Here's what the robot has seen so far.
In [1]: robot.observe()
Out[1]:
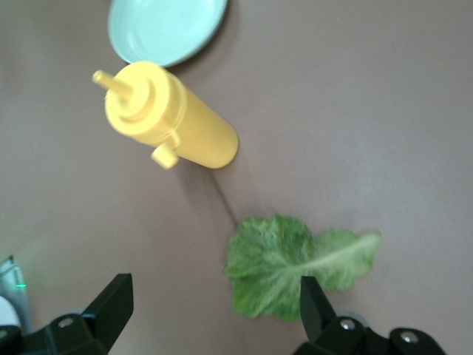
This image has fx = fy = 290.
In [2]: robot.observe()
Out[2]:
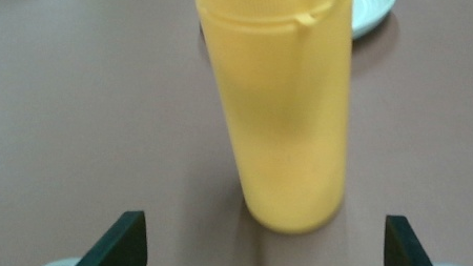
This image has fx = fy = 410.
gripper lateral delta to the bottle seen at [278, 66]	right: 0.4 centimeters
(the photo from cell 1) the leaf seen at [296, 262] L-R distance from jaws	right: 7.5 centimeters
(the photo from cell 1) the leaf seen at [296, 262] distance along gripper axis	14.0 centimeters
